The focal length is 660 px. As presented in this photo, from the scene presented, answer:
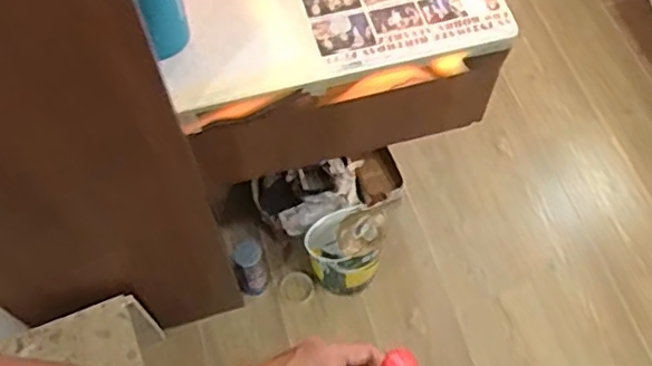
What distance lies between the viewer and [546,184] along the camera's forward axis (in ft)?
5.67

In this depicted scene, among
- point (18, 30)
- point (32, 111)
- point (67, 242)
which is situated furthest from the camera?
point (67, 242)

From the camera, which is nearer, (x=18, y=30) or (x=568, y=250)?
(x=18, y=30)

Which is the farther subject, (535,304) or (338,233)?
(535,304)

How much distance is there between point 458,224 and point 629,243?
0.42 meters

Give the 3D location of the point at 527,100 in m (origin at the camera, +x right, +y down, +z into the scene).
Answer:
(0.566, -0.231, 1.859)

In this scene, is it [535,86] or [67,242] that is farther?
[535,86]

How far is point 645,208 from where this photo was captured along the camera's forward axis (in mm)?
1703

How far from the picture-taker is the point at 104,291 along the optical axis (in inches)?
50.71

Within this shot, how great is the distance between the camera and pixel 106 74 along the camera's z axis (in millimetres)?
896

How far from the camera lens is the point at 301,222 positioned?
1588 millimetres

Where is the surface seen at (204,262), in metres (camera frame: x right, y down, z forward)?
(-0.246, 0.162, 1.344)

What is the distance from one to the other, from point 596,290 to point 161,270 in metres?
1.01

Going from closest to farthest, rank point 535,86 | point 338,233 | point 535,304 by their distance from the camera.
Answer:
point 338,233
point 535,304
point 535,86

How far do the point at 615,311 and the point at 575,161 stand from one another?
1.396 ft

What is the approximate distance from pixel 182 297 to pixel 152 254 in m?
0.19

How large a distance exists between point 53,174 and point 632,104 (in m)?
1.53

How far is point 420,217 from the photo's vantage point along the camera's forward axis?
168.0cm

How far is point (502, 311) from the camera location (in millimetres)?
1577

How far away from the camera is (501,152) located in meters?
1.75

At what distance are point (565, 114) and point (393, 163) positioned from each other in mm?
572

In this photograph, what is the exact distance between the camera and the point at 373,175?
5.334 feet

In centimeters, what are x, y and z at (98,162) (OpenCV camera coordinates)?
(-36.0, -3.3, 104.8)
